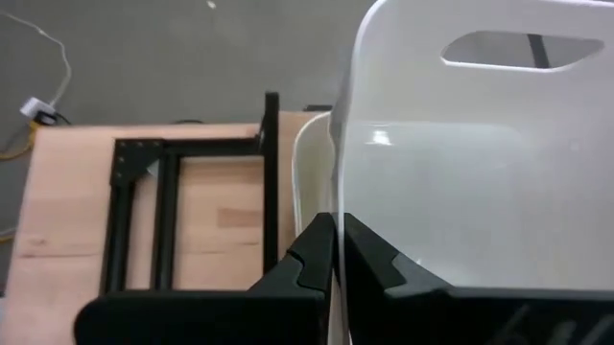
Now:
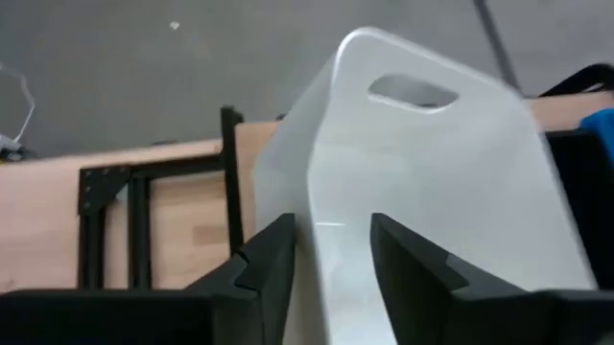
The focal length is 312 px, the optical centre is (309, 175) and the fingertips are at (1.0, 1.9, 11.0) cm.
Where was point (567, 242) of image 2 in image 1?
out of view
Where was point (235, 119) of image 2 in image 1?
[279, 105]
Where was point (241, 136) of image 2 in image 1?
[283, 124]
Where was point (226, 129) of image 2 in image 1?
[270, 115]
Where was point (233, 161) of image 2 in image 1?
[275, 148]
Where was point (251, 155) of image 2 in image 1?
[291, 144]
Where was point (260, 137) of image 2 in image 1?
[298, 127]
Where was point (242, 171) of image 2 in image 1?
[282, 159]
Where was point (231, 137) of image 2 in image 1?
[274, 124]
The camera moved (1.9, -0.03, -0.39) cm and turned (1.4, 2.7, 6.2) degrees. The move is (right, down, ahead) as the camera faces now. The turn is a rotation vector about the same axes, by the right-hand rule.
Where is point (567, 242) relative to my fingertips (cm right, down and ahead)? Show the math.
Match in image 1: out of view, so can't triangulate
Estimated depth: about 17.0 cm
Right of the camera: about 14.3 cm
Down from the camera: about 3.7 cm
Offset = (right, down, depth) - fingertips = (14.3, 3.7, 17.0) - (1.0, 1.9, 11.0) = (13.3, 1.8, 6.0) cm
Would the fingertips close on that exact spot? no
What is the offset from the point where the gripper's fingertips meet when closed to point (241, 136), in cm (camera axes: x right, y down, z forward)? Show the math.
Match in image 1: (283, 124)
Lens distortion: small
Corrected for the turn = (283, 124) rotated by (-1.4, -2.7, -6.2) degrees = (263, 135)
Parallax in x = 263 - 241 = 22 px
Pixels from centre = 263 - 309 = -46 px
Depth = (focal length * move right - pixels from centre * move ahead) / parallax = (312 * 1.9 - (-46) * (-0.39)) / 22 = (592.8 - 17.94) / 22 = 574.86 / 22 = 26.1 cm
Right of the camera = (x - centre x) * depth / focal length = (241 - 309) * 26.1 / 312 = -5.7 cm
Down from the camera = (y - centre y) * depth / focal length = (136 - 175) * 26.1 / 312 = -3.3 cm
Offset = (right, down, depth) - fingertips = (-5.7, -3.3, 26.1) - (1.0, 1.9, 11.0) = (-6.7, -5.2, 15.1) cm
Would the fingertips close on that exact spot? no
